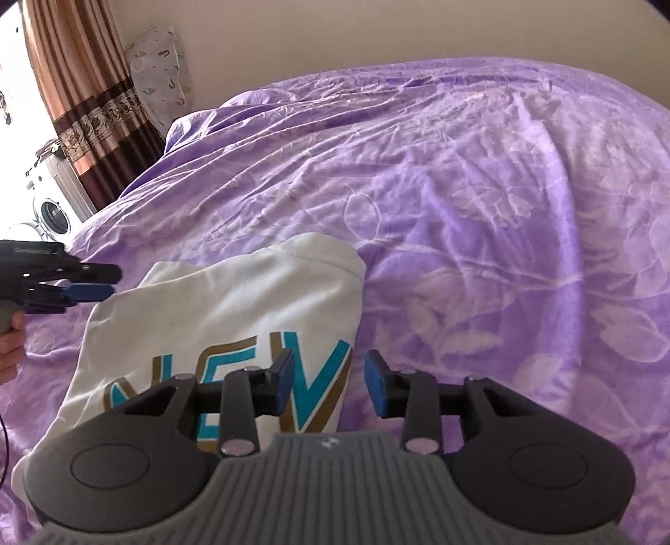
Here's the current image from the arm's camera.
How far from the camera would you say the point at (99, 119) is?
105.9 cm
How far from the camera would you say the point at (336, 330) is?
20.8 cm
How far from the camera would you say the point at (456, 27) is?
107.5 cm
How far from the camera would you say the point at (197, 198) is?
40.6 cm
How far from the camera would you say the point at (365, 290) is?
25.3 cm
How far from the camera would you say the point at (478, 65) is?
63.8 cm
